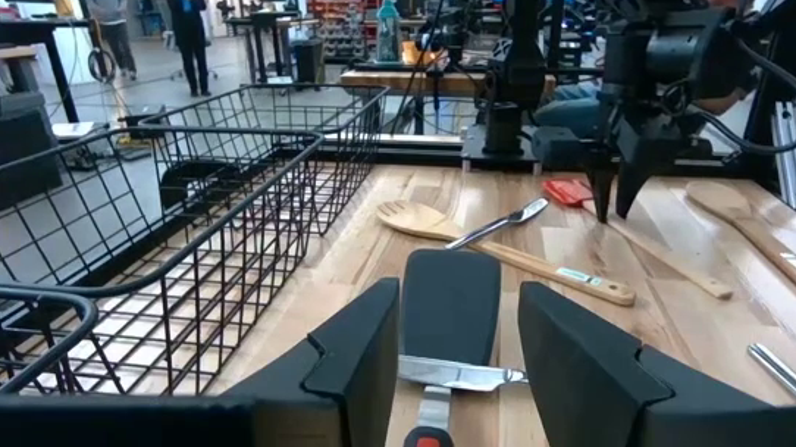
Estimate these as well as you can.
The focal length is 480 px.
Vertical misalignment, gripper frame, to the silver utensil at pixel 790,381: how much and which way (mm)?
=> Just 132 millimeters down.
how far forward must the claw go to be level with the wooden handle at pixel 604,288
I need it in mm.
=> About 240 millimeters.
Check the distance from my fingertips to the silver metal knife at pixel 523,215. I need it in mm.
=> My estimate: 406 millimeters.
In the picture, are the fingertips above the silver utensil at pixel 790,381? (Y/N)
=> Y.
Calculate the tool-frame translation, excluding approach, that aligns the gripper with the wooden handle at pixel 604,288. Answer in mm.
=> Shift 132 millimeters right and 120 millimeters down.
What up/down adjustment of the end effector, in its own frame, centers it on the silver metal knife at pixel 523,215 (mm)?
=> Go 106 millimeters down.
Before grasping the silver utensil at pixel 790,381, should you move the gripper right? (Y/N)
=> Y
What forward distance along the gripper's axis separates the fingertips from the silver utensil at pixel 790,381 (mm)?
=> Still 142 millimeters.
